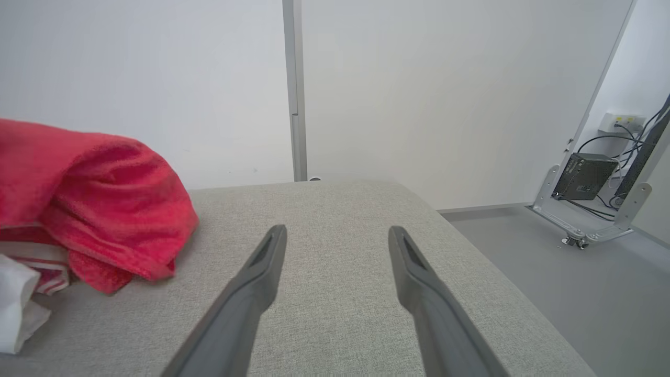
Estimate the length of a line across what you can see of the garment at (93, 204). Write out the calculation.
Physical span ≈ 12.8 cm
Edges: (82, 279), (104, 134)
Apparent span = sqrt((104 - 82)^2 + (279 - 134)^2) = 147 px
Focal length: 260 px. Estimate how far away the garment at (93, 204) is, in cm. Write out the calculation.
Depth = focal length * physical span / apparent span = 260 * 12.8 / 147 = 22.6 cm
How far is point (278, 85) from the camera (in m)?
0.597
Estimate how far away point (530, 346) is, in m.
0.218
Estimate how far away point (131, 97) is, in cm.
54.0
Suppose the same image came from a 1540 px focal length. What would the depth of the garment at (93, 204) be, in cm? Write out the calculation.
Depth = focal length * physical span / apparent span = 1540 * 12.8 / 147 = 134.1 cm
